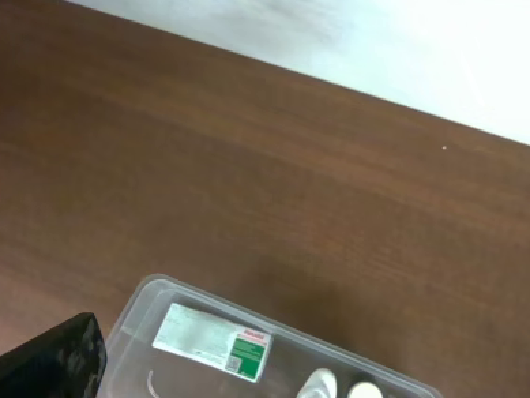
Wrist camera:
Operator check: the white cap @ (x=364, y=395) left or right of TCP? right
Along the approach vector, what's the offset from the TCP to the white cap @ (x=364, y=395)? 19.9 centimeters
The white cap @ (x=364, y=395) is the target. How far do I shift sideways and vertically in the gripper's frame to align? right: 4.1 centimeters, then down: 26.3 centimeters
